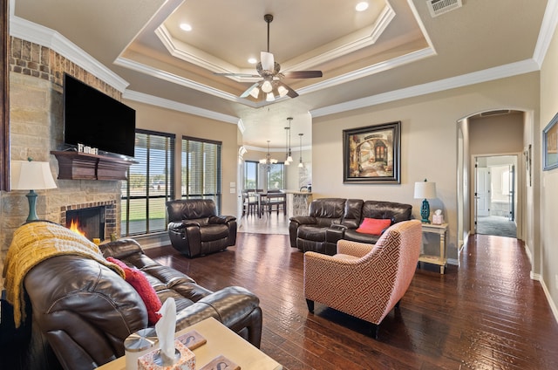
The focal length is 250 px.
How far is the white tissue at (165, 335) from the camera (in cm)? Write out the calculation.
Edges: (167, 297), (166, 364)
Real size ≈ 20.3 cm
Size in pixels = sqrt((167 - 166)^2 + (364 - 297)^2) = 67 px
Depth = focal length * real size / size in pixels = 250 * 20.3 / 67 = 75.7 cm
